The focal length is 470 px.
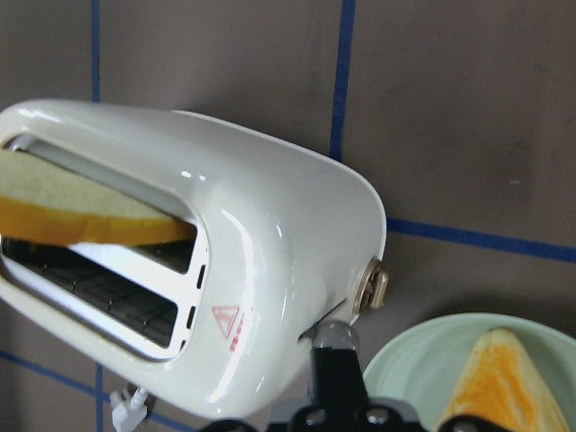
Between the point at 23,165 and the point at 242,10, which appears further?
the point at 242,10

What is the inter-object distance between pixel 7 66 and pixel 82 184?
352mm

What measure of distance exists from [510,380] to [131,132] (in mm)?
267

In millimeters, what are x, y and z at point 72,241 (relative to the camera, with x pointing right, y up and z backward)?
(-85, -10, -188)

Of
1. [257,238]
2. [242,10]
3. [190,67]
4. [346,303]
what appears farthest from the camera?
[190,67]

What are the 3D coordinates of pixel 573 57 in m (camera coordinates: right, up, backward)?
(0.172, 0.096, -0.279)

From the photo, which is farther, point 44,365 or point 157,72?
point 44,365

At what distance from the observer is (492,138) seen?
1.004 ft

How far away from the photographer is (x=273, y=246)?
0.669ft

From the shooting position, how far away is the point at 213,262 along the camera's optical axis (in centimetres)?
21.7

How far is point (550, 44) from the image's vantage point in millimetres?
283

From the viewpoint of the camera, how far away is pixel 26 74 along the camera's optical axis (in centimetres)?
47.9

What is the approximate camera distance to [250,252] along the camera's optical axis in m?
0.208

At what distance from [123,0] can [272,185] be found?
0.291 metres

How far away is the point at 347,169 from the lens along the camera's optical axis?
1.086ft

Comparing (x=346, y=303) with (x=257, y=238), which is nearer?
(x=257, y=238)

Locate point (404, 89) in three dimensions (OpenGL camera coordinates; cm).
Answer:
(8.1, 8.8, -32.4)

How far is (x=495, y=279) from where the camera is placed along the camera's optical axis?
1.051 feet

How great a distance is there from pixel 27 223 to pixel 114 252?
0.240 feet

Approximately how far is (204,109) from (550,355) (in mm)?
316

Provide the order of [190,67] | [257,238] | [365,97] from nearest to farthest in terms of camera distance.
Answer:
[257,238], [365,97], [190,67]

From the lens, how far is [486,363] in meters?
0.301

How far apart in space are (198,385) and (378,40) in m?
0.250
